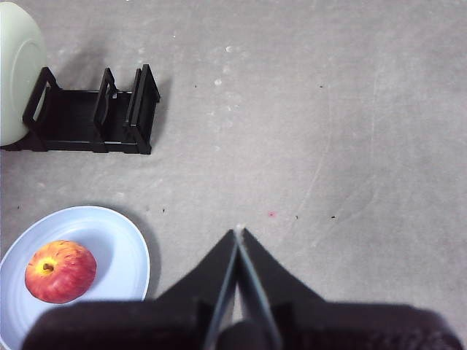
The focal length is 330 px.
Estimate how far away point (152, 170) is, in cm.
52.1
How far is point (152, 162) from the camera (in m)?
0.527
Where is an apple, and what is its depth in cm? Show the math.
Pixel: (60, 270)
Edge pixels: (32, 258), (89, 286)
Apparent span = √((89 - 32)² + (286 - 258)²) = 64 px
Actual span ≈ 7.2 cm
Distance = focal length · actual span / apparent span = 330 · 7.2 / 64 = 37.1 cm
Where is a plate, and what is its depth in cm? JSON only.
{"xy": [115, 242], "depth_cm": 46.5}
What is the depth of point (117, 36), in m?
0.657
